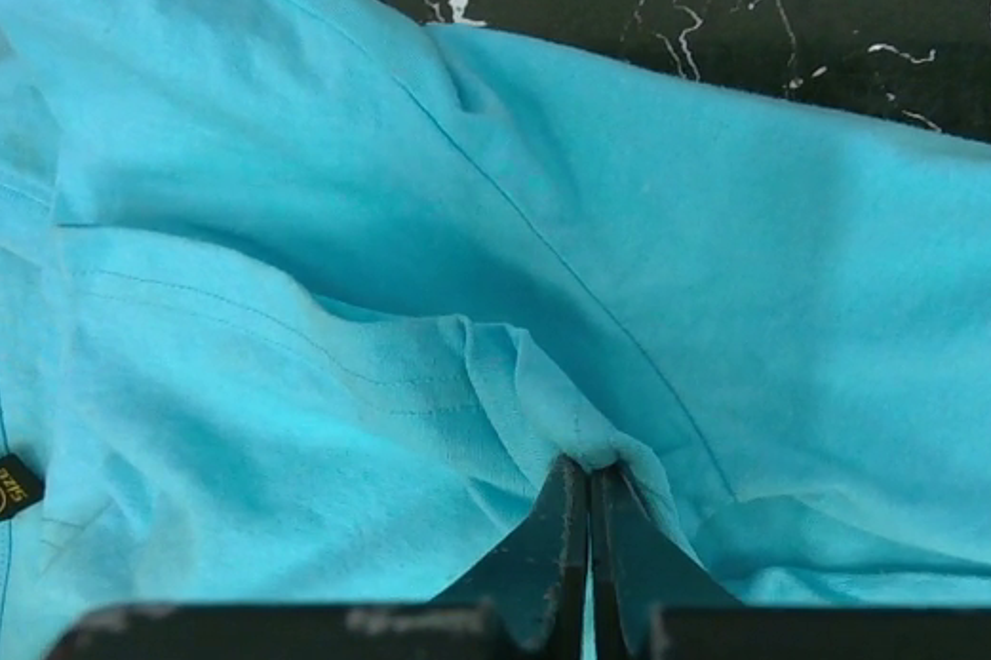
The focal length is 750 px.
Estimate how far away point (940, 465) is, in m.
0.157
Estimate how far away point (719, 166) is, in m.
0.157
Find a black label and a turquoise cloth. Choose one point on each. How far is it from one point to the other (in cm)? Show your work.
Black label: pixel (12, 487), depth ~ 20.4 cm
Turquoise cloth: pixel (333, 263), depth ~ 17.3 cm
Difference across the image ~ 11.6 cm
Depth difference = 20.4 - 17.3 = 3.1 cm
Straight-line distance = sqrt(difference across the image**2 + depth difference**2) = sqrt(11.6**2 + 3.1**2) = 12.0 cm
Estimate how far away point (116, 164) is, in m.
0.175
